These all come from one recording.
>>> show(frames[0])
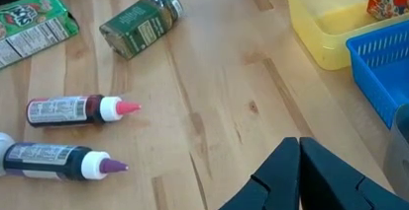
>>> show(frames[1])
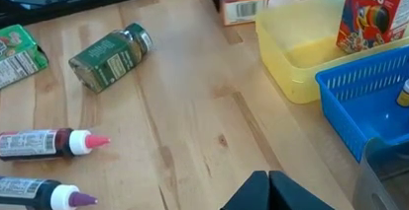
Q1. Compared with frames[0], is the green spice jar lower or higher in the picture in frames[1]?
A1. Lower

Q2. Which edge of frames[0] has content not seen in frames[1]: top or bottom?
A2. Bottom

